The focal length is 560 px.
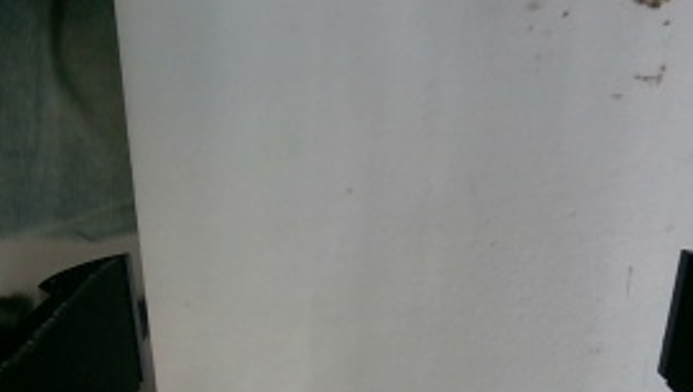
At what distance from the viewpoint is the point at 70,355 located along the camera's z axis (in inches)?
2.95

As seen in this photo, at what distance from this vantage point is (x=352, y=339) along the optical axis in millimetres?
269

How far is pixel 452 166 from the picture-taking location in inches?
10.25

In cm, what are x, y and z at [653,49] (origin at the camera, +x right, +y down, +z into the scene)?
(14.0, -6.6, 25.8)

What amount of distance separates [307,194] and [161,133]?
72mm

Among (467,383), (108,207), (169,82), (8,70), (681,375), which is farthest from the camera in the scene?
(108,207)

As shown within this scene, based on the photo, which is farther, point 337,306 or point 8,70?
point 8,70

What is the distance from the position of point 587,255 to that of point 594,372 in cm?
6.2

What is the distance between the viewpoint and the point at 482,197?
0.861 ft

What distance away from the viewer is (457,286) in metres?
0.267

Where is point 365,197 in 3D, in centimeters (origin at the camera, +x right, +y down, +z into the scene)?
(0.9, 0.1, 26.0)

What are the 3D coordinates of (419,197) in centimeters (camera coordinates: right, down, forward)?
(3.4, 0.1, 26.1)

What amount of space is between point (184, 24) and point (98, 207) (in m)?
0.151

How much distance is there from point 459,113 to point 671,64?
100mm

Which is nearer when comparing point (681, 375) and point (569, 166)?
point (681, 375)

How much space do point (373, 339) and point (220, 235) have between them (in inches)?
3.54

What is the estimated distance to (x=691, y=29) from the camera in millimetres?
258

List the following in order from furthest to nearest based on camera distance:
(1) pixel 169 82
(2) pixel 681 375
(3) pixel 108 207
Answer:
(3) pixel 108 207 → (1) pixel 169 82 → (2) pixel 681 375

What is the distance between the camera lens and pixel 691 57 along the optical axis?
0.259 meters

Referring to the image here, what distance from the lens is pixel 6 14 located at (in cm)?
32.1

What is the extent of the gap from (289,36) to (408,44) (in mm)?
53

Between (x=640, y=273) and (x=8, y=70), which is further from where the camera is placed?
(x=8, y=70)

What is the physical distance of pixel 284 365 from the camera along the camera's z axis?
269 millimetres
